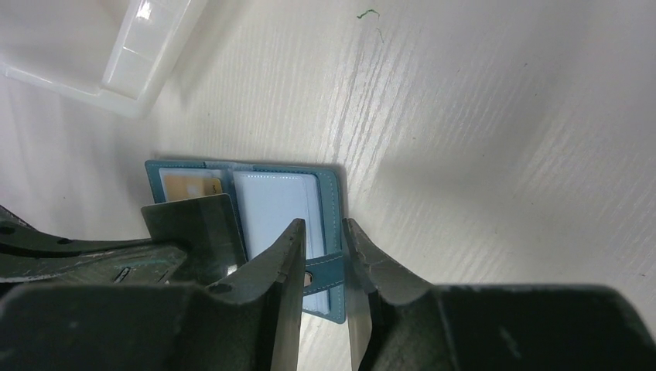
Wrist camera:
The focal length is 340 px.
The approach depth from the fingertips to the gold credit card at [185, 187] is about 6.8 cm.
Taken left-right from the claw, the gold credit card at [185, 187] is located 9.9 cm to the left.
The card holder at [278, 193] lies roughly 6.3 cm from the fingertips.
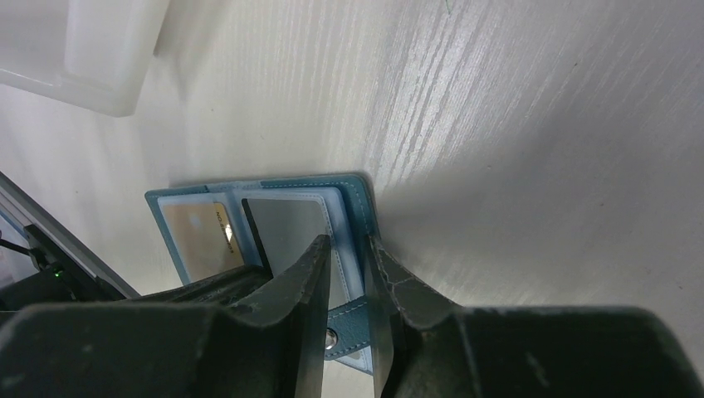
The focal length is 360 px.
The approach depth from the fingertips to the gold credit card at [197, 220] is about 3.9 cm.
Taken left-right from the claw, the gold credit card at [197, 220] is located 8.6 cm to the left.
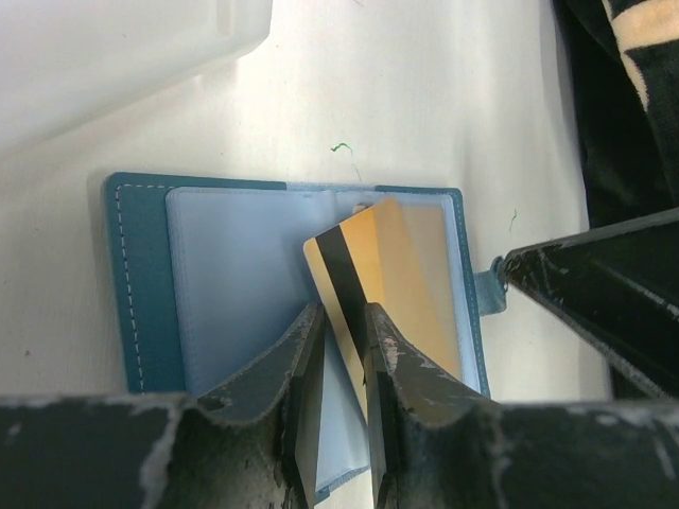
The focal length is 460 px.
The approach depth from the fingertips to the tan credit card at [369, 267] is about 2.2 cm.
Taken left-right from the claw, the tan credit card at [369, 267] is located 0.9 cm to the right.
